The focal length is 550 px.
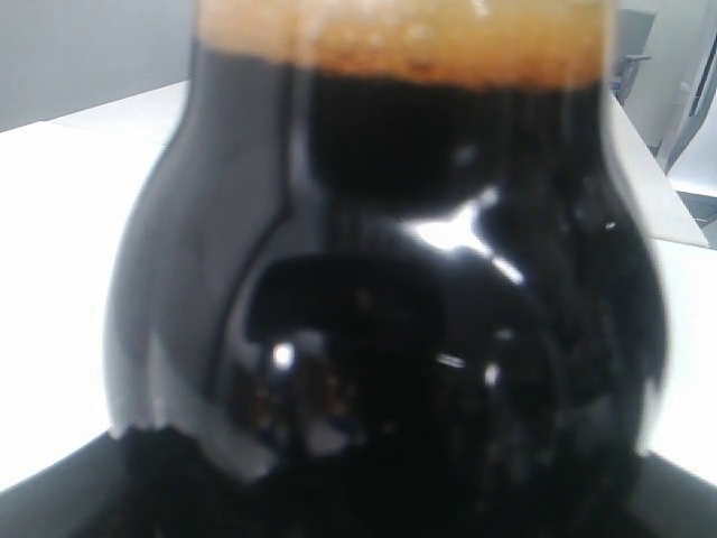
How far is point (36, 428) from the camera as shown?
0.237m

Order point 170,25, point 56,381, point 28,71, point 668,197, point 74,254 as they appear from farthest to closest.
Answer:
1. point 170,25
2. point 28,71
3. point 668,197
4. point 74,254
5. point 56,381

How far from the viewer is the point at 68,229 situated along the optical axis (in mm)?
393

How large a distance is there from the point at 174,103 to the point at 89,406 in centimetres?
56.1

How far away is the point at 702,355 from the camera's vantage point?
0.317 meters

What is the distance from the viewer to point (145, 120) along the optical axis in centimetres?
65.2

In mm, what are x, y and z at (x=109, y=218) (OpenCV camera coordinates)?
(-184, -19, 413)

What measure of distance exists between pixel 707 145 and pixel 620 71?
1077mm

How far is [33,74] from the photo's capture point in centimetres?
102.2

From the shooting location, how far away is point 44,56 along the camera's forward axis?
103.3 centimetres

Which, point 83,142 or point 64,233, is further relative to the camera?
point 83,142

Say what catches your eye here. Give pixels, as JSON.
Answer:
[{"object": "dark bottle", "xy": [391, 279]}]

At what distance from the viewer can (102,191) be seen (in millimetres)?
456

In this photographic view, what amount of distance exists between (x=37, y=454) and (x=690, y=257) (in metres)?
0.443

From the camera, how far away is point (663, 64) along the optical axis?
263.4cm

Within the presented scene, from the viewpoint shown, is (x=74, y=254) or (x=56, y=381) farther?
(x=74, y=254)

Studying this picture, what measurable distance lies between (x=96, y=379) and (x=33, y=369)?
3.3cm

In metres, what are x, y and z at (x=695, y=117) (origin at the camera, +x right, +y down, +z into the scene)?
(1.102, -0.413, 1.816)
